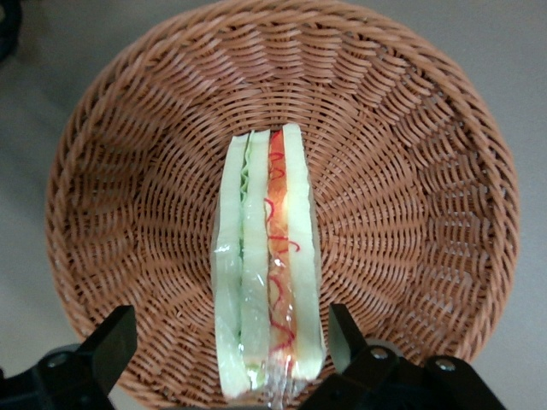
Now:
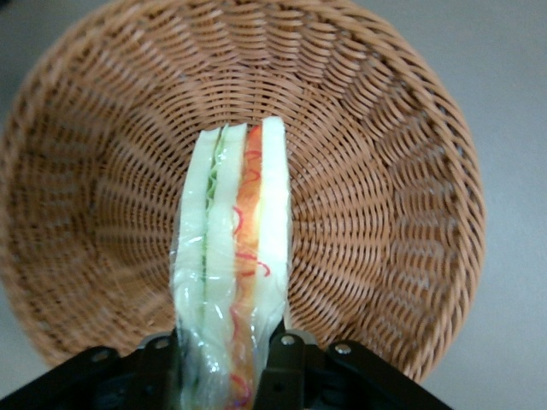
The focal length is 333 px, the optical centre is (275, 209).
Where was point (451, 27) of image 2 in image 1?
[506, 72]
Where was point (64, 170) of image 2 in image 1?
[118, 161]
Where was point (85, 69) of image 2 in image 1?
[158, 69]
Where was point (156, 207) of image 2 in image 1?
[200, 206]
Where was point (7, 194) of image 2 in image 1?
[67, 180]
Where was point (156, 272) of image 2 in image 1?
[190, 267]
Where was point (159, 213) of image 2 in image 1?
[201, 212]
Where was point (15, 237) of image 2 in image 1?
[68, 222]
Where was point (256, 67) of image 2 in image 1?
[317, 85]
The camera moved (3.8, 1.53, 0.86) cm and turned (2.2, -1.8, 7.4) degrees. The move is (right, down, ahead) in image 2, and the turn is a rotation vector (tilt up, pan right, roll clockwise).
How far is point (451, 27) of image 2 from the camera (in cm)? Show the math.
In image 1: (506, 72)
Lens distortion: small
With the camera's turn undone = (506, 72) rotated by (-2.2, 1.8, -7.4) degrees = (499, 55)
Shift in x = 499 - 451 = 48 px
Pixels from centre = 499 - 275 = 224 px
Depth = (focal length * move right - pixels from centre * move ahead) / shift = (333 * 3.8 - 224 * 0.86) / 48 = (1265.4 - 192.64) / 48 = 1072.76 / 48 = 22.3 cm
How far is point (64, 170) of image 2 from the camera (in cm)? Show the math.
In image 1: (118, 161)
Lens distortion: small
With the camera's turn undone = (118, 161) rotated by (-2.2, 1.8, -7.4) degrees = (127, 194)
Shift in x = 127 - 64 = 63 px
Pixels from centre = 127 - 275 = -148 px
Depth = (focal length * move right - pixels from centre * move ahead) / shift = (333 * 3.8 - (-148) * 0.86) / 63 = (1265.4 - (-127.28)) / 63 = 1392.68 / 63 = 22.1 cm
